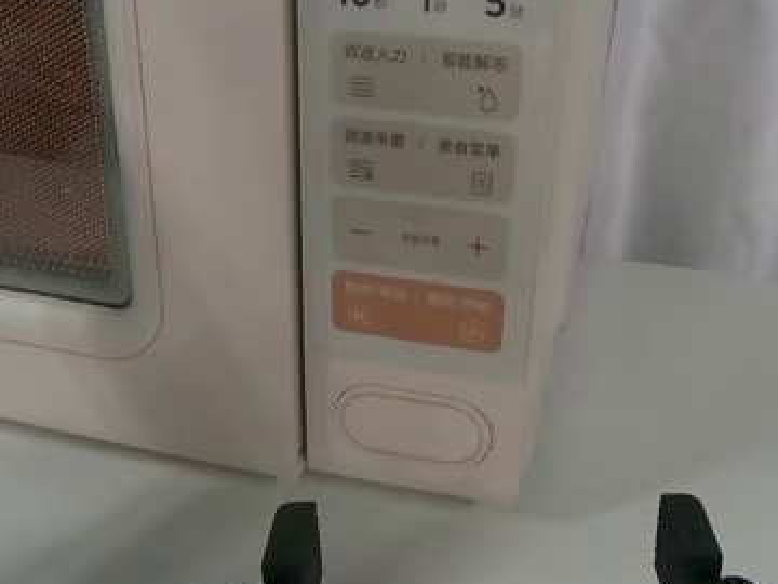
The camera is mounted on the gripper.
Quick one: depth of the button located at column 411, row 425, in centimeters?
30.4 centimeters
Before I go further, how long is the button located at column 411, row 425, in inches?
2.2 inches
